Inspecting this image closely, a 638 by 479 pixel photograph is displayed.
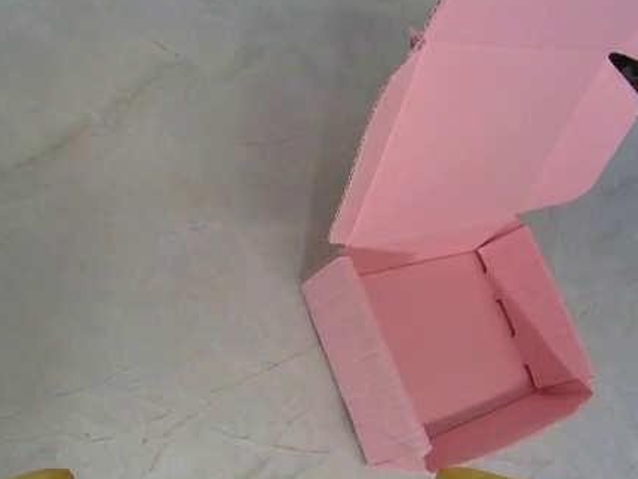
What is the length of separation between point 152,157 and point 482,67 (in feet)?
0.54

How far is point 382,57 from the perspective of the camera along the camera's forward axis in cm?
44.3

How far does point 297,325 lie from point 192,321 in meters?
0.06

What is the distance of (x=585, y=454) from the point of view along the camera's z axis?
387 mm

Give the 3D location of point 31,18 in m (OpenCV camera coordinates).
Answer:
(-0.150, -0.116, 0.296)

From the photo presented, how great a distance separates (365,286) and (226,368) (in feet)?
0.34

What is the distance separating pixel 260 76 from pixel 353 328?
17.5 centimetres

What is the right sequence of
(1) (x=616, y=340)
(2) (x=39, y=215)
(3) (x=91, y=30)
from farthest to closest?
1. (1) (x=616, y=340)
2. (3) (x=91, y=30)
3. (2) (x=39, y=215)

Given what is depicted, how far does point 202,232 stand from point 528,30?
0.18m

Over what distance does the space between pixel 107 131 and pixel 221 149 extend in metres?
0.06

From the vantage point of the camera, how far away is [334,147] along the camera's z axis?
0.38m

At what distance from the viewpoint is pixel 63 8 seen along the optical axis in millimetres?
309

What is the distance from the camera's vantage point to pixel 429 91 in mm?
258

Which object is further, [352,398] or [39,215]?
[352,398]

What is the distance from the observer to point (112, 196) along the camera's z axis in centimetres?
28.0

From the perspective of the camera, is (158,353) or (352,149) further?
(352,149)

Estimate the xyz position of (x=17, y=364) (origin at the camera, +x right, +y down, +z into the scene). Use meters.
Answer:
(-0.125, 0.051, 0.225)

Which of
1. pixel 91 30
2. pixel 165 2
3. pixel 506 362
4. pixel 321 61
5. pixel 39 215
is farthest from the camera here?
pixel 321 61

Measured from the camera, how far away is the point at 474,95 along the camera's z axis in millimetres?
279

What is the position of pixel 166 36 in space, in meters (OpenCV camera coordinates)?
(-0.089, -0.119, 0.340)

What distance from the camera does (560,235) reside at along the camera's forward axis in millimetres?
472

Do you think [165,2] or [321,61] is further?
[321,61]

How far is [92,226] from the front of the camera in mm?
268
